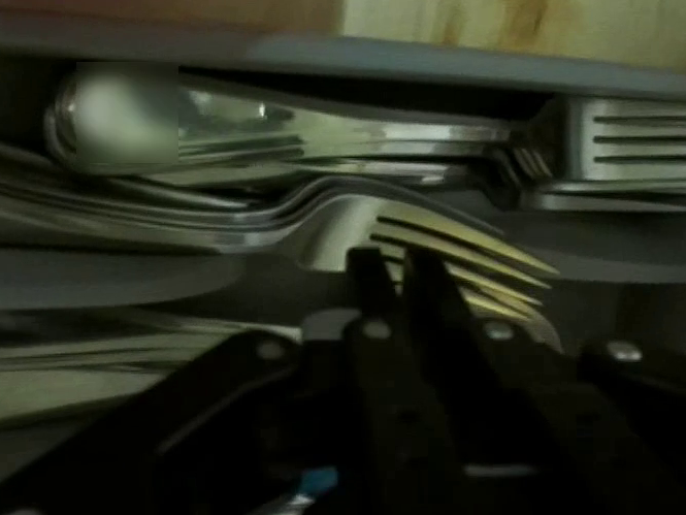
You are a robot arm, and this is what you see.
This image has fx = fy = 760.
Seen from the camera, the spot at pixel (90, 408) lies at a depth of 0.212 metres.
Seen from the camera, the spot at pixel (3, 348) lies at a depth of 0.190 metres.
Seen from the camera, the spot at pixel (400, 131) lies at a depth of 0.207 metres.
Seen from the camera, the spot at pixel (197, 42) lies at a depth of 0.160 metres.
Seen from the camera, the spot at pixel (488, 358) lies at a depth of 0.125 metres.
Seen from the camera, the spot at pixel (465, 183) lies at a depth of 0.246 metres.
